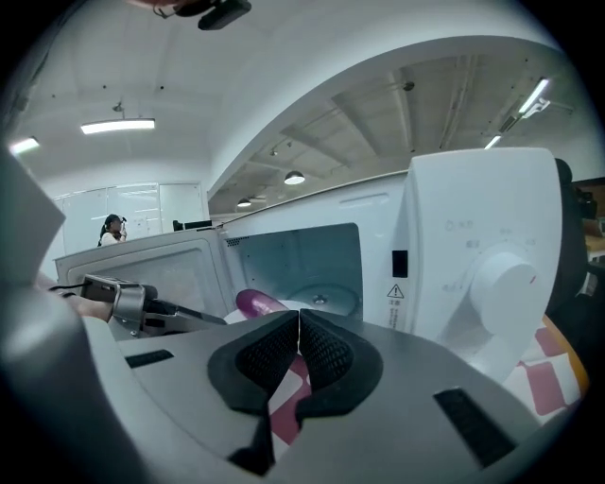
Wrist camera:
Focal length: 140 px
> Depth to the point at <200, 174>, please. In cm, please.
276.3 cm.
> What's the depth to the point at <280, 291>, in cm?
Its depth is about 40.8 cm.
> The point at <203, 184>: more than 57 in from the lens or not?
Yes
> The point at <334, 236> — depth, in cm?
Depth: 41.3 cm.
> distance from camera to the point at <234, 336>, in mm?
The point at <234, 336> sits about 65 mm away.
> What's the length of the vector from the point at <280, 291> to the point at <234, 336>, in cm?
~35.9 cm
